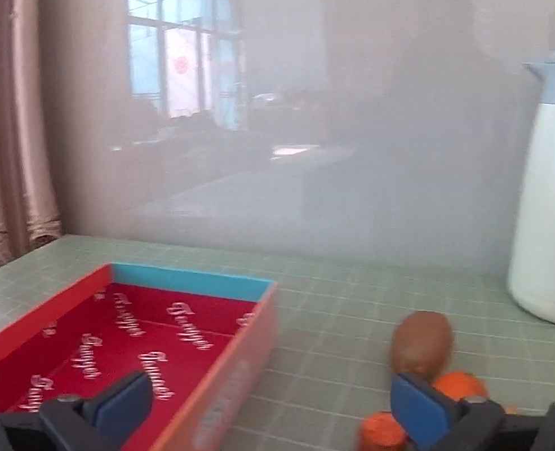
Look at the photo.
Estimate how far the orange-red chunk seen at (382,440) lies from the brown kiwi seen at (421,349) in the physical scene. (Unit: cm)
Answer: 7.9 cm
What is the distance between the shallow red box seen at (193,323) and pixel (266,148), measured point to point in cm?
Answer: 27.0 cm
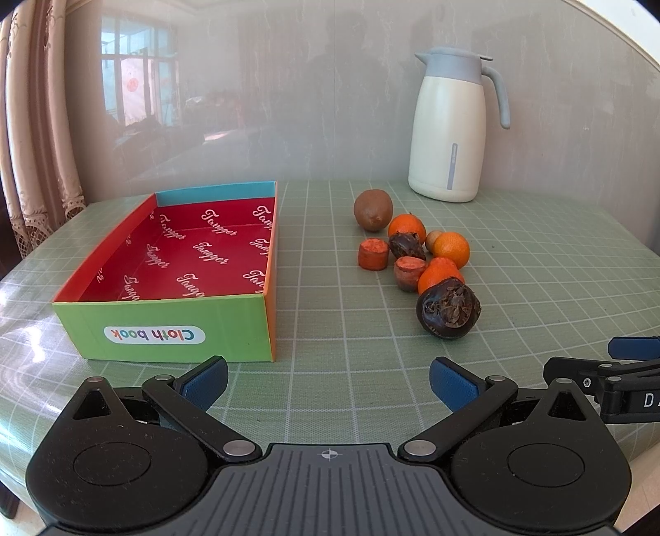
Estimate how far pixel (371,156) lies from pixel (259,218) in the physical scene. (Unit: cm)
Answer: 28.6 cm
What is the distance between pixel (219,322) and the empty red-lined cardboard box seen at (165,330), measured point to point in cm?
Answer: 3.7 cm
